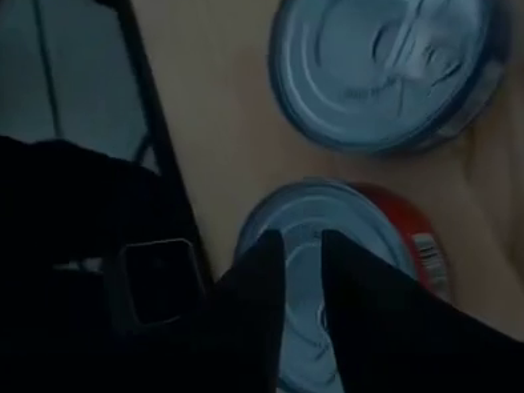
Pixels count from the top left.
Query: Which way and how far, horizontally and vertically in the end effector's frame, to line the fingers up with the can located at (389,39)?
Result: 3.2 cm to the right / 4.6 cm up
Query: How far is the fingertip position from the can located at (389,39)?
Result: 7.9 cm
